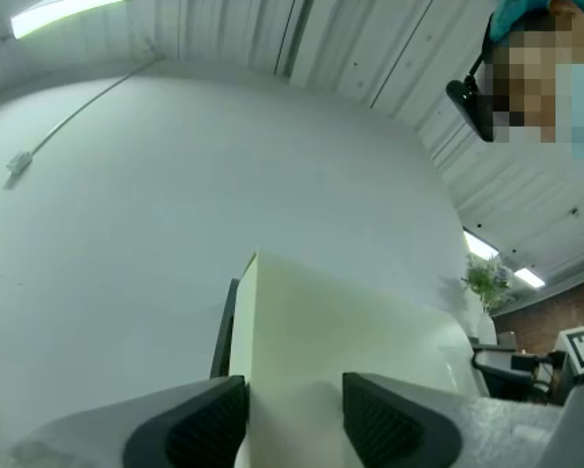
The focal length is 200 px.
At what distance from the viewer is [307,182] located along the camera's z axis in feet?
2.267

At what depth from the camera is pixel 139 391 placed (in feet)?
0.841

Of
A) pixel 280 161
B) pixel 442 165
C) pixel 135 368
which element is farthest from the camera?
pixel 442 165

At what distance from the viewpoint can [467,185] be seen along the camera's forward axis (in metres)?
1.734

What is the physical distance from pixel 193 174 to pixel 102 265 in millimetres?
357

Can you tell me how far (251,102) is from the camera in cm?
94.9

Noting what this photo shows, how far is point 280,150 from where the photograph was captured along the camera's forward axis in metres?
0.760

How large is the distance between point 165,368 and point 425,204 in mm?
1101

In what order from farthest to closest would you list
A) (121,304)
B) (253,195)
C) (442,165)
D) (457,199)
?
(457,199) → (442,165) → (253,195) → (121,304)

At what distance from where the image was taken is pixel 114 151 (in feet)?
1.883

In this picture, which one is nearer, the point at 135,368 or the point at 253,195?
the point at 135,368

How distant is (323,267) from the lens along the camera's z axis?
20.50 inches

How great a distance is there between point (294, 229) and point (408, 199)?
58.1cm

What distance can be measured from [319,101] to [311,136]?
1.631ft

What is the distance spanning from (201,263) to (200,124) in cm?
61.2

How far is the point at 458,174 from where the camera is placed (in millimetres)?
1678

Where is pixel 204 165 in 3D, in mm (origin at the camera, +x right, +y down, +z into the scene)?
(-275, -224, 621)

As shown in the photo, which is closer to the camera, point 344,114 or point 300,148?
point 300,148

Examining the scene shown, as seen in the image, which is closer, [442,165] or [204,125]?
[204,125]

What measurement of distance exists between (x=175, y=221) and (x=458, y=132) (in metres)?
2.069

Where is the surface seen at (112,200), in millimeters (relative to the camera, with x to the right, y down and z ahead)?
(-497, -113, 468)

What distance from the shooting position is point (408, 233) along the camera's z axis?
2.300ft

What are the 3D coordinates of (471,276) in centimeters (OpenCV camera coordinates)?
(63.6, 12.5, 57.4)
